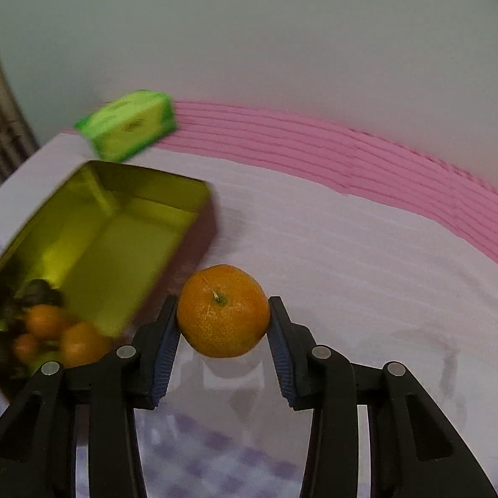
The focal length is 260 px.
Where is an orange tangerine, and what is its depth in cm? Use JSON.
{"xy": [223, 311], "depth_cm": 9.9}
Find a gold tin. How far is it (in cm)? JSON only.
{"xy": [120, 224], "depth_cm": 26.2}
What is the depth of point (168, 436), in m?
0.137
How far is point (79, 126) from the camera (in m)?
0.314
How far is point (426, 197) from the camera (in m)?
0.240
